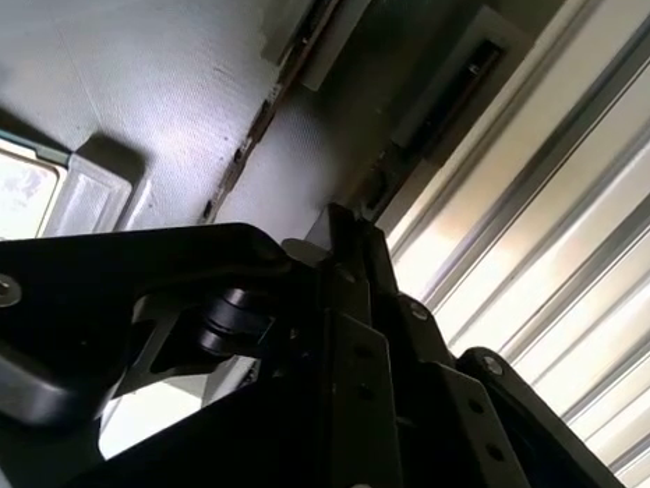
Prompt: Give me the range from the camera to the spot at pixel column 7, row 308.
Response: 0.072m

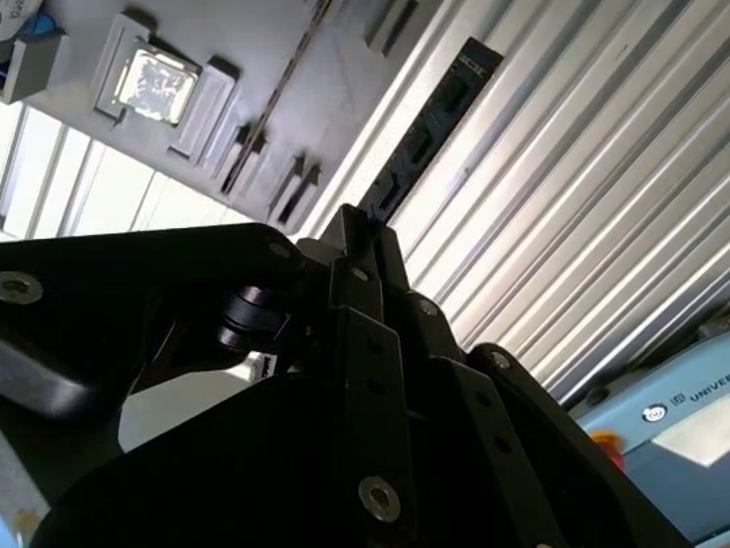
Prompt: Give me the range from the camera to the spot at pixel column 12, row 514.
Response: 0.063m

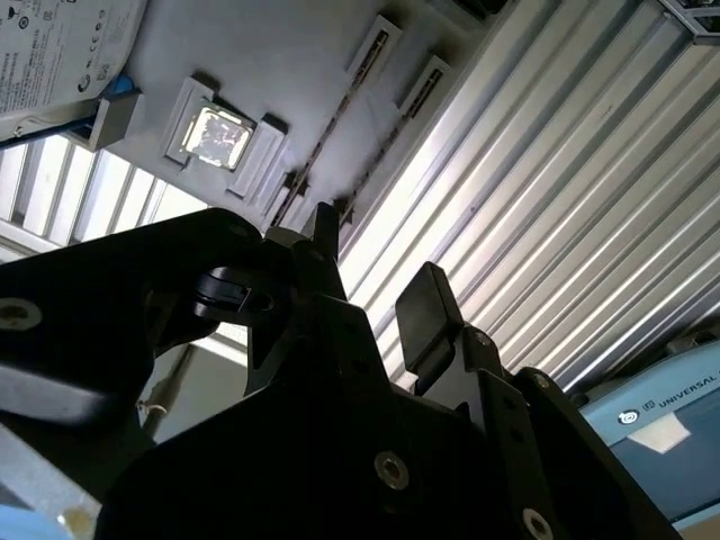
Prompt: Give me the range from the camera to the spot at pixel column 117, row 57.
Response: 0.243m

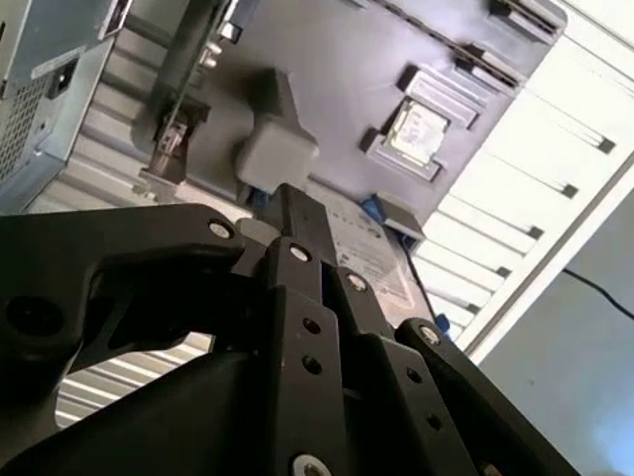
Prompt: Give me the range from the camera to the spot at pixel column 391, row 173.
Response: 0.379m

